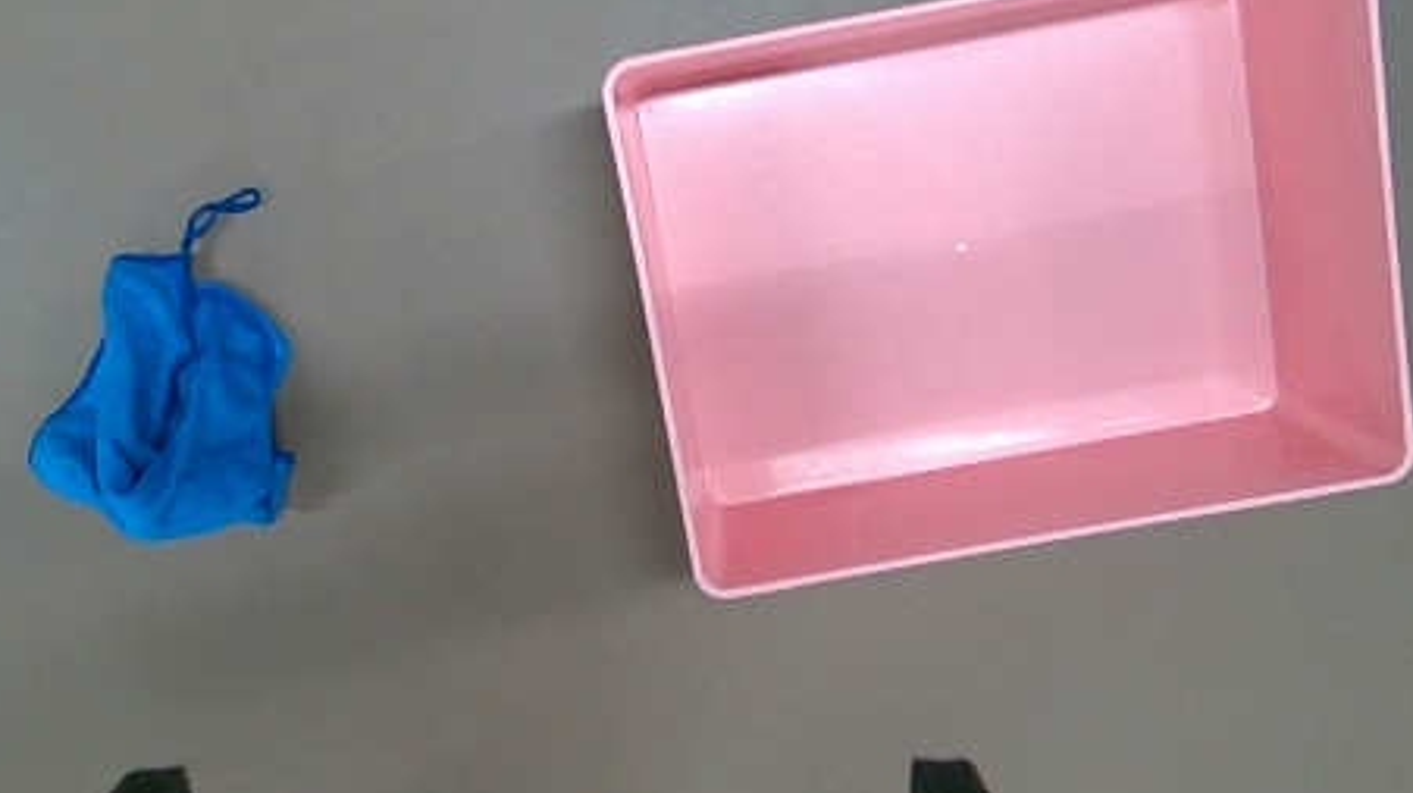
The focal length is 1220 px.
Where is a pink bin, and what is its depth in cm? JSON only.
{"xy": [1013, 267], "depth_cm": 61.5}
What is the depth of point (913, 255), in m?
0.615
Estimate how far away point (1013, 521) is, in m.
0.559
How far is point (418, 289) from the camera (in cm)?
62.7
